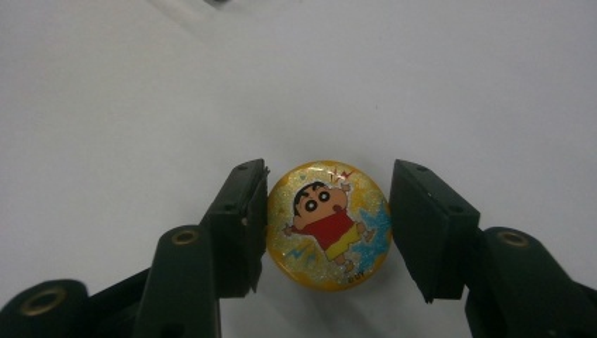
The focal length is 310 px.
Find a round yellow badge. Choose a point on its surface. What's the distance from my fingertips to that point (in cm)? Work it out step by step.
Where the fingertips would meet: pixel (322, 186), depth ~ 11.2 cm
Round yellow badge: pixel (328, 210), depth ~ 8.9 cm
Ahead = object depth - fingertip depth = 8.9 - 11.2 = -2.3 cm
Right of the fingertips ~ 0.0 cm
Down from the fingertips ~ 0.6 cm
Total distance = sqrt(ahead**2 + right**2 + down**2) = sqrt((-2.3)**2 + 0.0**2 + 0.6**2) = 2.4 cm
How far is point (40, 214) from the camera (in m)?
0.13
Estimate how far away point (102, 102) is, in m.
0.16
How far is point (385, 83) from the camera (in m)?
0.17
